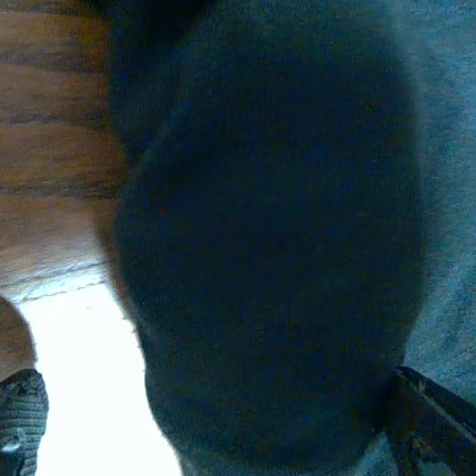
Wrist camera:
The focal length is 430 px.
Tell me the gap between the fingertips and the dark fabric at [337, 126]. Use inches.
2.5
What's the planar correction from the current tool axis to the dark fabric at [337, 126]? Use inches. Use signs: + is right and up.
[1.0, 2.1]
